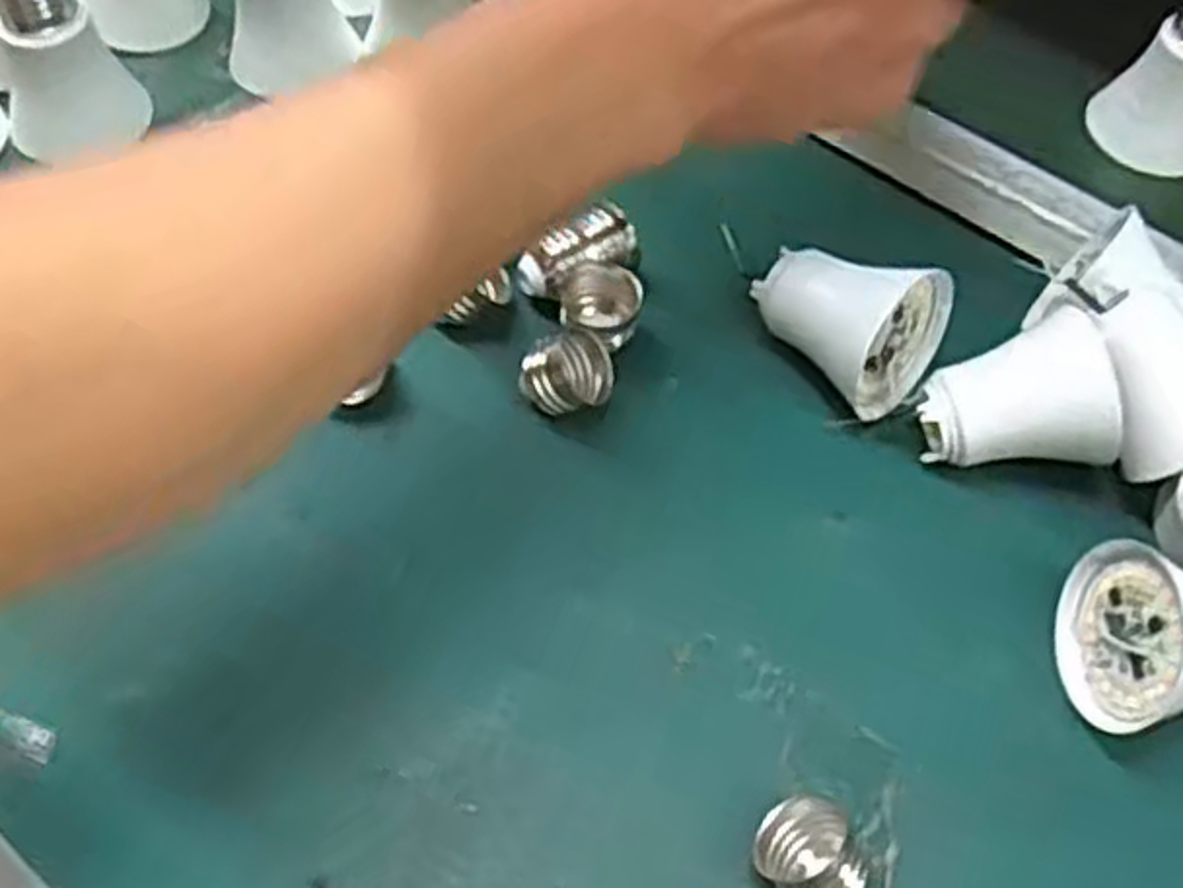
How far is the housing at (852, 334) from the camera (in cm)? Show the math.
Edge pixels: (749, 295), (954, 295)
Actual size: about 6.9 cm
Apparent size = 954 - 749 = 205 px
Focal length: about 1190 px
Depth = focal length * actual size / apparent size = 1190 * 6.9 / 205 = 40.1 cm
